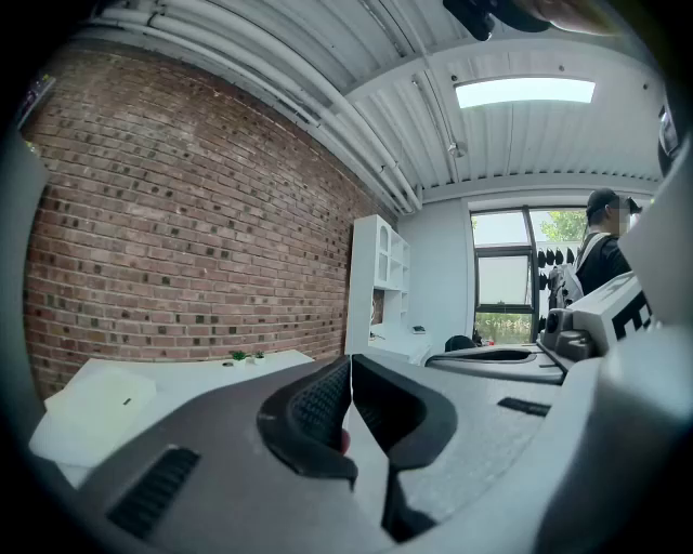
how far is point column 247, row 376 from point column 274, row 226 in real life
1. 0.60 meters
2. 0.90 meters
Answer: 2. 0.90 meters
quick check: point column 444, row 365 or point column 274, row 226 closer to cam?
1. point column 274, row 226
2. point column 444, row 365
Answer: 2. point column 444, row 365
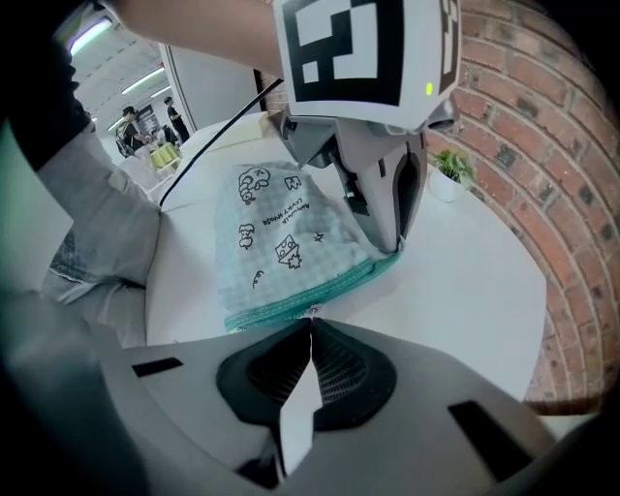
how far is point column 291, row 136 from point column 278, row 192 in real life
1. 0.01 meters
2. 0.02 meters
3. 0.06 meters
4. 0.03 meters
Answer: 3. 0.06 meters
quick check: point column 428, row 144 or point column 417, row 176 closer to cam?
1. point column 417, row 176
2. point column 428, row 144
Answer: 1. point column 417, row 176
